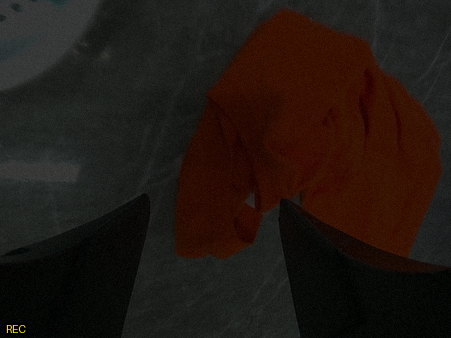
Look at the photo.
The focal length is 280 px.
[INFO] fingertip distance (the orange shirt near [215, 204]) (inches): 4.0
